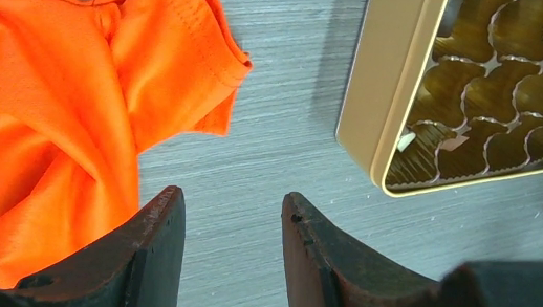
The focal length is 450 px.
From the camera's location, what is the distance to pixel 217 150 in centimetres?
29.0

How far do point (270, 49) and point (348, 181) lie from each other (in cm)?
13.8

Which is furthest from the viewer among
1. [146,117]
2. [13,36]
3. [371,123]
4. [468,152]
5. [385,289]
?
[468,152]

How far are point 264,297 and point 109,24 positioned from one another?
281 mm

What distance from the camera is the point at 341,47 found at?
0.927 feet

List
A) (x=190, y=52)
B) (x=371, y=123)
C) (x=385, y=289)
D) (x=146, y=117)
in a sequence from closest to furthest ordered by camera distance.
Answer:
(x=385, y=289) < (x=190, y=52) < (x=146, y=117) < (x=371, y=123)

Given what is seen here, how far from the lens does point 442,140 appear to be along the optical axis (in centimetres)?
29.5

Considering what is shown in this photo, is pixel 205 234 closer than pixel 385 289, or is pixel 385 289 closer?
pixel 385 289

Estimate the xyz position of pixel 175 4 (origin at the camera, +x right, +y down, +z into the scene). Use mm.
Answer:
(-45, -69, 205)

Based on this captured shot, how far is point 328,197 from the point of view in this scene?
0.36 m

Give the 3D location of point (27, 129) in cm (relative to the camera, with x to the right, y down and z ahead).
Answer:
(-11.9, -1.2, 21.2)

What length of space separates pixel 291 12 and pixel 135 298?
0.21 meters

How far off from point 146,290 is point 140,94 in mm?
160

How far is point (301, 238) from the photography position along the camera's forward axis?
0.10m

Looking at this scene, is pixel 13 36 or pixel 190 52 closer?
pixel 13 36

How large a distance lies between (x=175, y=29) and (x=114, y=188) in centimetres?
8.6

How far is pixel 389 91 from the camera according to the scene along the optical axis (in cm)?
25.5

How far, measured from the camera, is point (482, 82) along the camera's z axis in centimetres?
29.4

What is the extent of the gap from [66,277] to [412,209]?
37.6 cm

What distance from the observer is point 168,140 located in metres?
0.27

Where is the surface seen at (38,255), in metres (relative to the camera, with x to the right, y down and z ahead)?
(-0.115, 0.050, 0.217)

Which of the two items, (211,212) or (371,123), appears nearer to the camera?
(371,123)

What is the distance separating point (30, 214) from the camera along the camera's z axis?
0.684 ft
